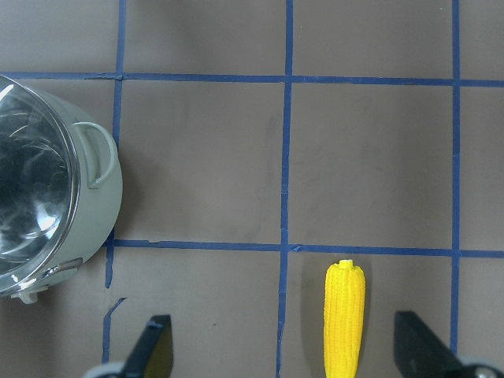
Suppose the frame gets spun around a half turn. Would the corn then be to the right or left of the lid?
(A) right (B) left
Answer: B
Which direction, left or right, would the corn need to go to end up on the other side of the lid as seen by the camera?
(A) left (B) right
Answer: A
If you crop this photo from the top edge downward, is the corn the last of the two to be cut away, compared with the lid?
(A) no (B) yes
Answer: B
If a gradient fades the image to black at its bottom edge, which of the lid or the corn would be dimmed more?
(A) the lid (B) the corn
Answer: B
